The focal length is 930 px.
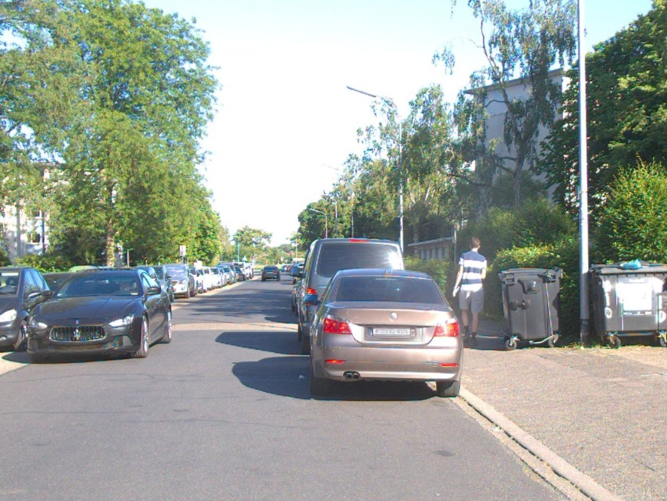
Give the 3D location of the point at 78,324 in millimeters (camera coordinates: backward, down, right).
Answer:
(-15444, 1165, -4204)

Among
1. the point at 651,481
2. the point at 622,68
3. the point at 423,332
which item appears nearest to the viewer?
the point at 651,481

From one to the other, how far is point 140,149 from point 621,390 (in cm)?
6623

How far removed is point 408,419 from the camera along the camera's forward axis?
373 inches

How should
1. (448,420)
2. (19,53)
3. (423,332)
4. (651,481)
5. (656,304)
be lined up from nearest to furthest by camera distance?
(651,481) < (448,420) < (423,332) < (656,304) < (19,53)

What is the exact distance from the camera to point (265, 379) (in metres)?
12.6

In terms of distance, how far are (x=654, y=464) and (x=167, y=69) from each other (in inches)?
2697

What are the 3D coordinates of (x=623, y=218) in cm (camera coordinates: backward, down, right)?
(-1627, -53, 506)

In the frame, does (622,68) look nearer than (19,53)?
No

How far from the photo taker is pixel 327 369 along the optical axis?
411 inches

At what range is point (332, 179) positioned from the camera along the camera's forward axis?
7244 centimetres

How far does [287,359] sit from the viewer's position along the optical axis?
49.8 ft

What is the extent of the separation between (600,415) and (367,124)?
68478 mm

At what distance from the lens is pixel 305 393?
11.1m

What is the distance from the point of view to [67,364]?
14.8m

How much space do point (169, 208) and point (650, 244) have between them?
57122 millimetres

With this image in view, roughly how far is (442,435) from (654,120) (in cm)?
4448

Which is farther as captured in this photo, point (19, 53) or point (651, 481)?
point (19, 53)

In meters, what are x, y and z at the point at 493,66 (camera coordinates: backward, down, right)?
(-40.47, -7.55, 6.90)

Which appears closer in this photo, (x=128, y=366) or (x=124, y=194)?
(x=128, y=366)

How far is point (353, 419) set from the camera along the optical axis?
929 cm

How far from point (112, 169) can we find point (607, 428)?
63.2m

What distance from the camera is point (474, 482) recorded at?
6.61 metres
